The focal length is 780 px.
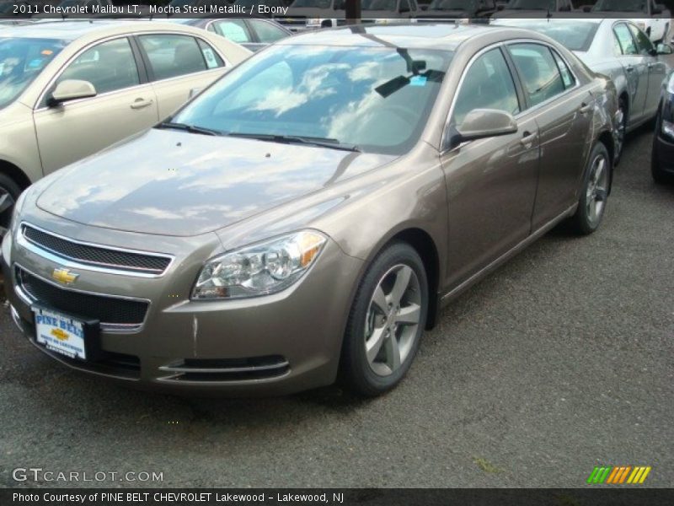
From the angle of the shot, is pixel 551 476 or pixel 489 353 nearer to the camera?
pixel 551 476

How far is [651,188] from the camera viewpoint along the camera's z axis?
24.2 ft

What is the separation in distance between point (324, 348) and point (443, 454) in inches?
25.2

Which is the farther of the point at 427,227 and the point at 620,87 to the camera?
the point at 620,87

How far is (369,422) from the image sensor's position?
11.1ft

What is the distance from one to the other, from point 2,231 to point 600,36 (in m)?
6.29

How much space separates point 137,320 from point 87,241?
40 centimetres

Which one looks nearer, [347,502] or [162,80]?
[347,502]

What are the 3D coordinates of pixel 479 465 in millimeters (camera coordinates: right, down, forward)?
(562, 837, 3086)

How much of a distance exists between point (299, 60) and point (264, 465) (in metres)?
2.46

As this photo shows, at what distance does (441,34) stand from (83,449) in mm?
3049

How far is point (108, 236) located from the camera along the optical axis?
313 centimetres

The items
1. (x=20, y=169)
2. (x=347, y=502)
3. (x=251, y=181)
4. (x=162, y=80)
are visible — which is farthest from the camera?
(x=162, y=80)

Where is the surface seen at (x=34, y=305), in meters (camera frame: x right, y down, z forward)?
(-1.27, 0.22, 3.29)

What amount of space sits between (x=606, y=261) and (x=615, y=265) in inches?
3.1

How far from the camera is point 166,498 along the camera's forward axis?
9.45ft

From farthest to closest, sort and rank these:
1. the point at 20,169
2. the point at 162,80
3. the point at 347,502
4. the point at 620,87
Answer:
1. the point at 620,87
2. the point at 162,80
3. the point at 20,169
4. the point at 347,502

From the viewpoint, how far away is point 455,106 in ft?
13.4

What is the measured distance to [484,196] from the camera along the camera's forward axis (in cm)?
417

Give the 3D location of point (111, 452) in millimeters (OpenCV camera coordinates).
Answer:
(-905, 801, 3152)

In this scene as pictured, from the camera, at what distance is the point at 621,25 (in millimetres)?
8883

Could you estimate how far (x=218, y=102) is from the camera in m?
4.57

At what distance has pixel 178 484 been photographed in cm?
295
